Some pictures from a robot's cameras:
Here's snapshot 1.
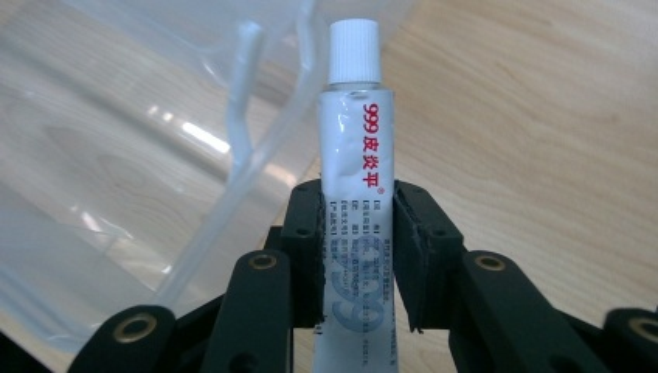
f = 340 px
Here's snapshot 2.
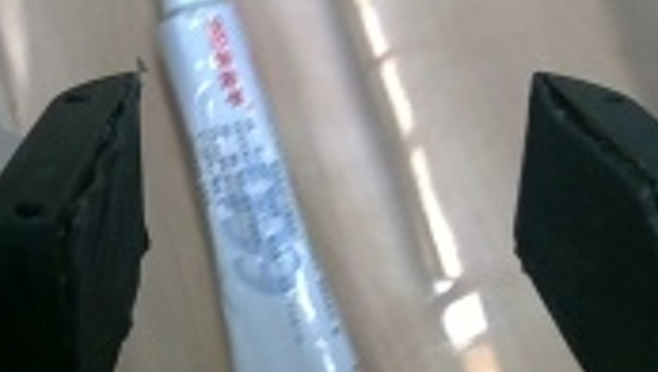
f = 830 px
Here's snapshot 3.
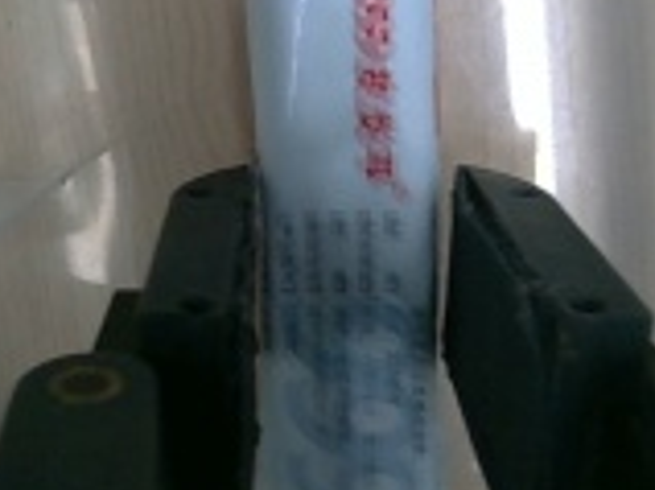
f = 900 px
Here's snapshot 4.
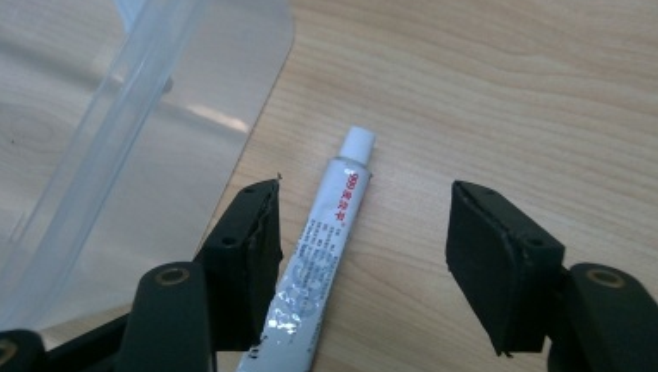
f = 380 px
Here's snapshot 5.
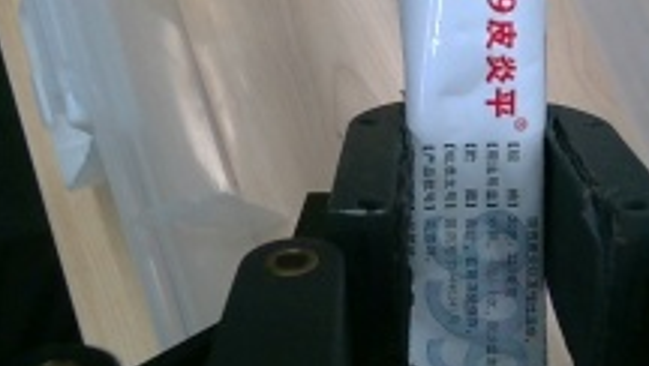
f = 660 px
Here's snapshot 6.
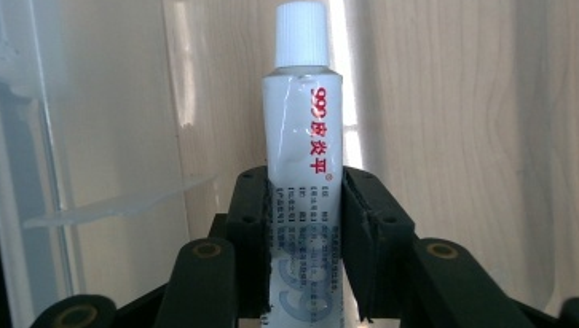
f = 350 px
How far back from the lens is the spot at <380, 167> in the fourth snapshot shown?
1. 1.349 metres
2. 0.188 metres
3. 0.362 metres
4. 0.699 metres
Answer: 2.
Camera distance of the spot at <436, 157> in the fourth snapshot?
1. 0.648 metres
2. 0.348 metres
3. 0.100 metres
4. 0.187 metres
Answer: 4.
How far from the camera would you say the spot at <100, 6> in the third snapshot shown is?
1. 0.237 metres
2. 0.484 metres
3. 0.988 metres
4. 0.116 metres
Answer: 4.
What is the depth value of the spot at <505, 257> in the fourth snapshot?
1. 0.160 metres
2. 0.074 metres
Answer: 2.
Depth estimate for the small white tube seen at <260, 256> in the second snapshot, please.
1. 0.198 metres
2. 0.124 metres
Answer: 1.
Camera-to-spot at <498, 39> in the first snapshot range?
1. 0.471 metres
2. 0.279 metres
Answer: 2.
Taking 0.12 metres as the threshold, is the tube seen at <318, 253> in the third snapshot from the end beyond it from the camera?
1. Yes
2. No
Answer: 1.
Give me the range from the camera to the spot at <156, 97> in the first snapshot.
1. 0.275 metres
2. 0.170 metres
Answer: 1.
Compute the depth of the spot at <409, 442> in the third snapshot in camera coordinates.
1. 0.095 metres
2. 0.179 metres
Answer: 1.
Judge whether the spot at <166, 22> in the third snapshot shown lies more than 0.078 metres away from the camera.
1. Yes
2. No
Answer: 1.
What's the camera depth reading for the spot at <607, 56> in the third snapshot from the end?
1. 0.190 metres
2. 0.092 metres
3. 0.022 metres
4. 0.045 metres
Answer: 1.
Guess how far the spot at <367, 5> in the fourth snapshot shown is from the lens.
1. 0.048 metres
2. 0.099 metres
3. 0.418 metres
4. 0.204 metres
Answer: 4.
